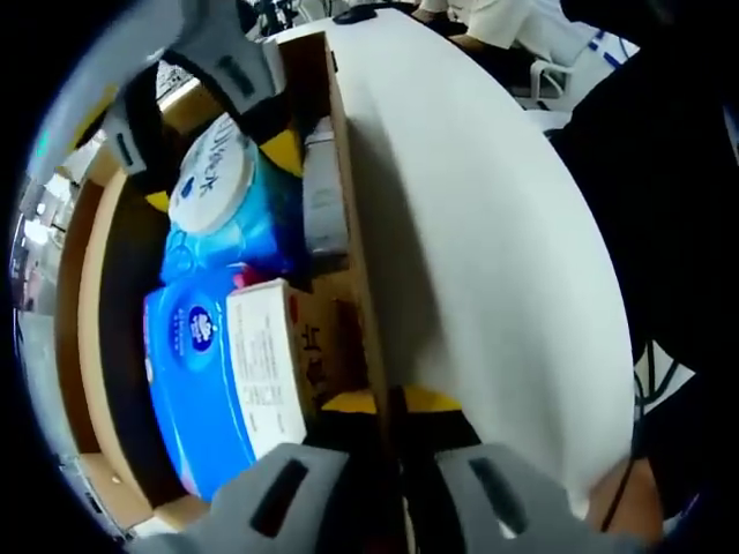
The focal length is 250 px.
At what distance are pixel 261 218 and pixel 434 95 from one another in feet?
0.691

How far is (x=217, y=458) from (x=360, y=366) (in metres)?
0.101

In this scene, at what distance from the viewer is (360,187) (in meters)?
0.166

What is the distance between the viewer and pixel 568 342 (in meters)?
0.138

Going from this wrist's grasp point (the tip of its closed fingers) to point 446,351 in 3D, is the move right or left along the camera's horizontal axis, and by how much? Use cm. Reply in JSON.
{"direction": "right", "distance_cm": 3.9}

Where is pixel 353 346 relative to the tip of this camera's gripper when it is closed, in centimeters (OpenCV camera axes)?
(-1.7, -1.2, 1.7)

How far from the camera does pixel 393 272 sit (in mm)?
152

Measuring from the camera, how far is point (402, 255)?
0.155 metres

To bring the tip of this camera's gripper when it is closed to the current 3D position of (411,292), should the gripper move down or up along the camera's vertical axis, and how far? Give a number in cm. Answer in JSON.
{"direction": "up", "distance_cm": 4.5}

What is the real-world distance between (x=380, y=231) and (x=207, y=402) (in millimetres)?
142

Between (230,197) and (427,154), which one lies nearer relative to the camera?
(230,197)

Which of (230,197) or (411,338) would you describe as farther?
(411,338)

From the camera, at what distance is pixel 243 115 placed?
85mm

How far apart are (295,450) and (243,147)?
0.143m

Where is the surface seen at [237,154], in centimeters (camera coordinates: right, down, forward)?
(-8.2, -7.0, 10.1)

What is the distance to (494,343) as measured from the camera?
141 millimetres

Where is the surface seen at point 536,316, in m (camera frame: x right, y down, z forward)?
(0.102, 0.023, 0.143)

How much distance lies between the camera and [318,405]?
8.7 centimetres

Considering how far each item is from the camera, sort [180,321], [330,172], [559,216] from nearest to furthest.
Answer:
1. [180,321]
2. [330,172]
3. [559,216]

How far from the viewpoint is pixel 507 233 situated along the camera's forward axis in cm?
15.6

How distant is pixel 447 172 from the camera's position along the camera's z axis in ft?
0.548

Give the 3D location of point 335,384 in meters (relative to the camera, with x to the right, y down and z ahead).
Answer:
(-0.026, 0.051, 0.112)

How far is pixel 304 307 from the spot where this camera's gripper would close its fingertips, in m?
0.057

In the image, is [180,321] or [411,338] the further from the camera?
[411,338]

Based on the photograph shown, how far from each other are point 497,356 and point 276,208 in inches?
6.09

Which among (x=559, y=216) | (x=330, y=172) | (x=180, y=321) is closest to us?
(x=180, y=321)
